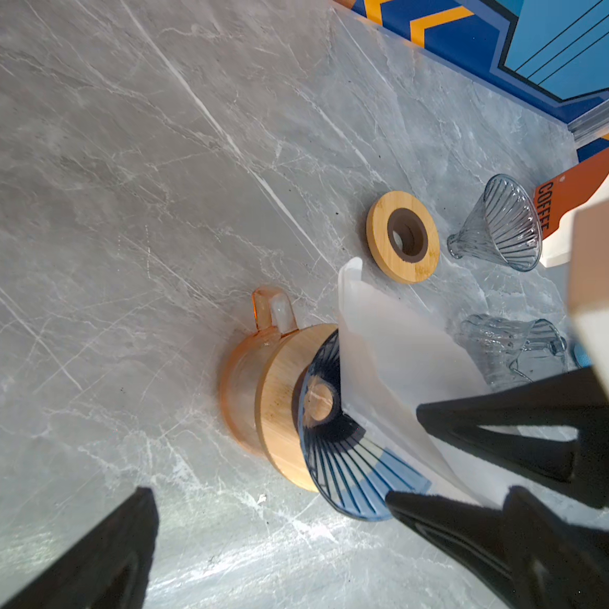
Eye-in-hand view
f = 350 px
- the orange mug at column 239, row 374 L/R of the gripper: Left.
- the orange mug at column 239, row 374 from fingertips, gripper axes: 2.7 inches to the left, 3.2 inches down, 6.5 inches forward.
